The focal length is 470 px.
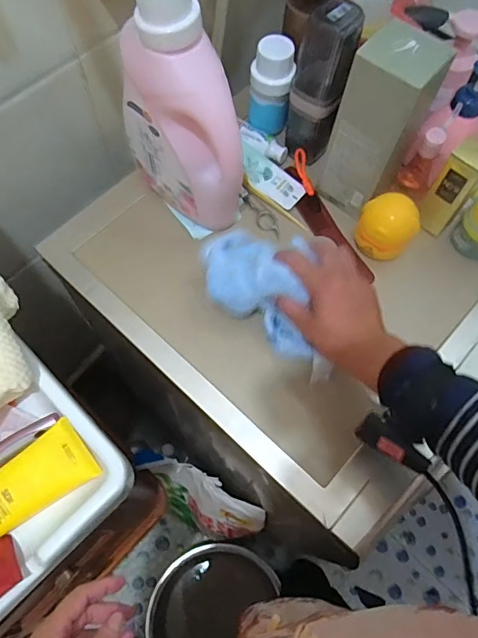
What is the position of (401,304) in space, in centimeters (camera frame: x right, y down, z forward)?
(23.6, -2.0, 68.2)

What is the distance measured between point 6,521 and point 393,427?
40.5 cm

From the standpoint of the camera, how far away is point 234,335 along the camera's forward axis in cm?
54.8

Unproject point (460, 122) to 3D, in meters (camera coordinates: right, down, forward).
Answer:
(0.266, -0.236, 0.571)

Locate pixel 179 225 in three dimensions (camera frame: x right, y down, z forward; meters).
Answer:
(-0.079, -0.123, 0.620)

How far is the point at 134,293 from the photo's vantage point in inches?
22.87

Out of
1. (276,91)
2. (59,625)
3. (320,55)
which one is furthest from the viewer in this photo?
(276,91)

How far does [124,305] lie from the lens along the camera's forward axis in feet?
1.871

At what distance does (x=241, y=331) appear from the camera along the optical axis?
1.800ft

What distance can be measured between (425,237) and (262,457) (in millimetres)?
370

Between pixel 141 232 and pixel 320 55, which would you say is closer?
pixel 320 55

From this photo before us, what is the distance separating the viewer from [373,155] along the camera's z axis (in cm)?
54.7

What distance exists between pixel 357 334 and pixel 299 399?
105 mm

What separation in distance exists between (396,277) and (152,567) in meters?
0.976

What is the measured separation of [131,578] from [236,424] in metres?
0.897

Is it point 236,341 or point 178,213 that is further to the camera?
point 178,213

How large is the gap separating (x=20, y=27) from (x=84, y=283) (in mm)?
330

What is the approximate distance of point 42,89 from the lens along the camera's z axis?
27.06 inches

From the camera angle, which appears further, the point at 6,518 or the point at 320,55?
the point at 320,55

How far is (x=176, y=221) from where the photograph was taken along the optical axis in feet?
2.040

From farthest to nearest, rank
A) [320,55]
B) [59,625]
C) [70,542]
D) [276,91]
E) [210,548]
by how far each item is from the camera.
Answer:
[210,548], [276,91], [320,55], [70,542], [59,625]

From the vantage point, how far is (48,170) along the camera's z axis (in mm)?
778

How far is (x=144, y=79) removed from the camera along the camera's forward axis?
459mm
